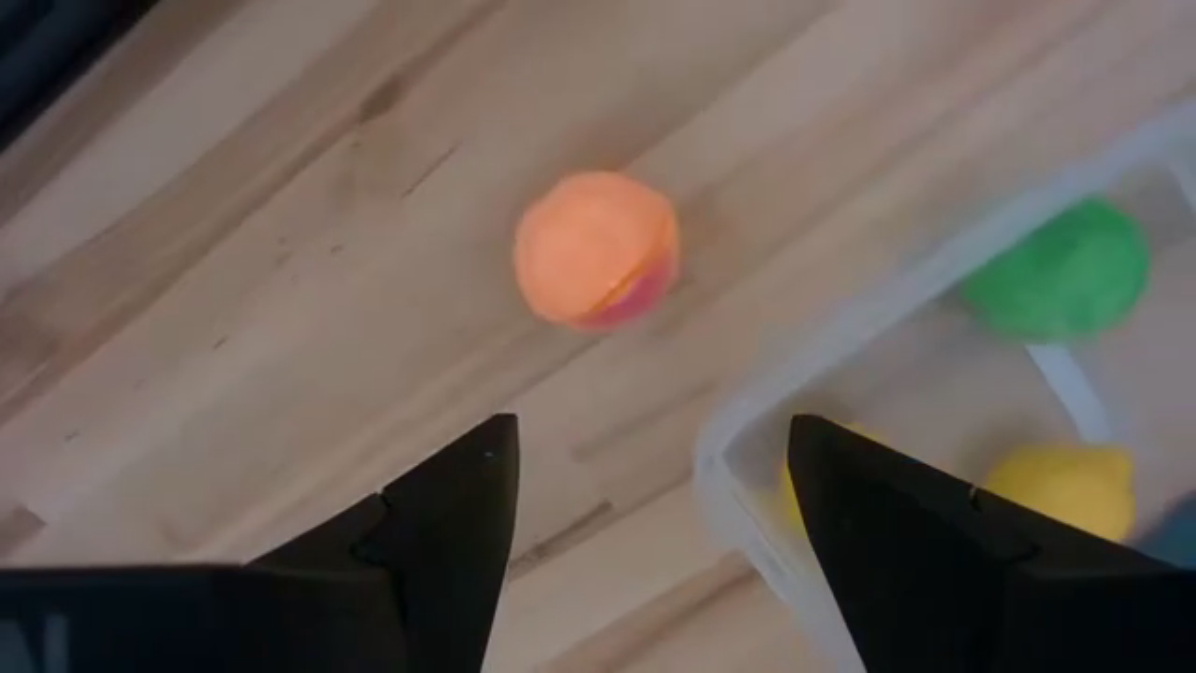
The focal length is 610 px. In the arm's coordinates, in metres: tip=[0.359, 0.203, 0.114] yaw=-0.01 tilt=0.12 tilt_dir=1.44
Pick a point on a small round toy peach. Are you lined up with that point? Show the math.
Small round toy peach: at (597, 249)
Where the gripper would land: (625, 316)
Gap right in the picture ≈ -0.011 m
Gap up in the picture ≈ 0.029 m
Picture right, in the arm's axes = (cos(yaw), sin(yaw)) = (cos(-0.01), sin(-0.01)) = (1.000, -0.010)
Picture up, in the arm's axes = (-sin(yaw), cos(yaw)) = (0.010, 1.000)
Move = gap right × picture right + gap up × picture up = -0.011 × (1.000, -0.010) + 0.029 × (0.010, 1.000) = (-0.011, 0.029) m
Goal = tip + move = (0.359, 0.203) + (-0.011, 0.029) = (0.348, 0.232) m
Distance to move = √((-0.011)² + 0.029²) = 0.031 m
Lined up (within 0.02 m)? 0.031 ≥ 0.02, so no
